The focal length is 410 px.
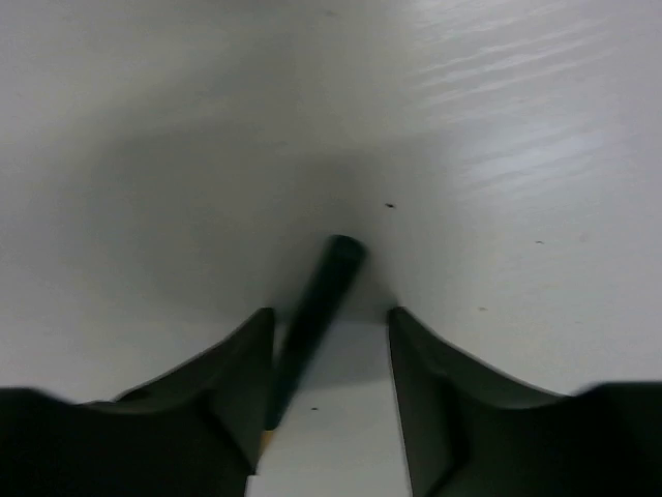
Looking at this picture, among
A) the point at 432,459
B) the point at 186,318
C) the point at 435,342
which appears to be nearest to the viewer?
the point at 432,459

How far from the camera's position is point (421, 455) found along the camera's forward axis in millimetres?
93

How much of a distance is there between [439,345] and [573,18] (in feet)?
0.280

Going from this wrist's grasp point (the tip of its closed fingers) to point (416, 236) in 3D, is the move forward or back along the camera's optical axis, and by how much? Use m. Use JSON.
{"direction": "back", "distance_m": 0.019}

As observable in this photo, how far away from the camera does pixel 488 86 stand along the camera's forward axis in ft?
0.345

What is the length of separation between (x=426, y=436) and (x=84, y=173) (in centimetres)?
11.8

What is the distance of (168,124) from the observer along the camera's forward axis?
11.1cm

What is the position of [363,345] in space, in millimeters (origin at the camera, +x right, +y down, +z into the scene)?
(10, 35, 157)

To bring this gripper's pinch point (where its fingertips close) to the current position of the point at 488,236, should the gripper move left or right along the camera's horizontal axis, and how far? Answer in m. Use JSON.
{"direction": "right", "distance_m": 0.051}

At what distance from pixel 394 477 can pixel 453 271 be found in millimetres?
132

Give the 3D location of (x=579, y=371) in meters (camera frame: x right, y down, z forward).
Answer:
(0.098, 0.048, 0.164)

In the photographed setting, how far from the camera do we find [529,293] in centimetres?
14.2

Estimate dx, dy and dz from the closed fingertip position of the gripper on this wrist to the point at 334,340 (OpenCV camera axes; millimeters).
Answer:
(1, 11, 7)

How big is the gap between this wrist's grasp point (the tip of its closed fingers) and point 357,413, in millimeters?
60

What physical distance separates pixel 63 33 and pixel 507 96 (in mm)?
113

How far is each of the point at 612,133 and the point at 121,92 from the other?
5.27 inches

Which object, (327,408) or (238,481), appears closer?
(238,481)

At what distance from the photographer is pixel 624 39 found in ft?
0.325

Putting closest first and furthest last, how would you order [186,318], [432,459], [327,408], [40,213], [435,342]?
1. [432,459]
2. [435,342]
3. [40,213]
4. [186,318]
5. [327,408]

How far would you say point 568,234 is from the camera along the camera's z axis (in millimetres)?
129

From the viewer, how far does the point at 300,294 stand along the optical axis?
14.3 centimetres

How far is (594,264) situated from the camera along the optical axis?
0.136m

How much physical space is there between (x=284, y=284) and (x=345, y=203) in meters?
0.037

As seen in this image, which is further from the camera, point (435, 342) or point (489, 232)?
point (489, 232)

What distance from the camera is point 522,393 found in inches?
2.71

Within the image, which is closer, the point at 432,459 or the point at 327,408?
the point at 432,459

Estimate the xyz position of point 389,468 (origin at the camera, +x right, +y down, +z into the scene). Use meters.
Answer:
(0.026, 0.109, 0.205)
